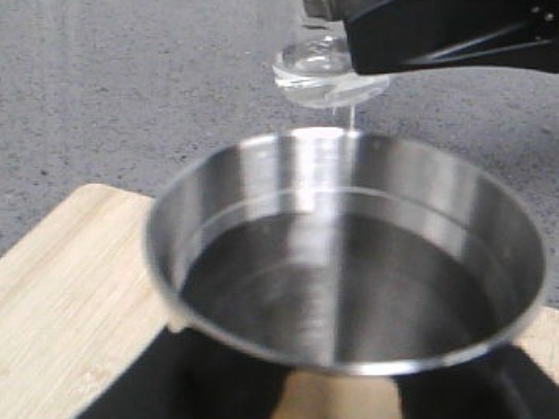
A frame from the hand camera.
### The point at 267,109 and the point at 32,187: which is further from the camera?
point at 267,109

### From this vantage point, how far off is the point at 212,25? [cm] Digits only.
58.3

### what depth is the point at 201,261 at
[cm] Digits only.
10.6

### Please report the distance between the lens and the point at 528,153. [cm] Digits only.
47.2

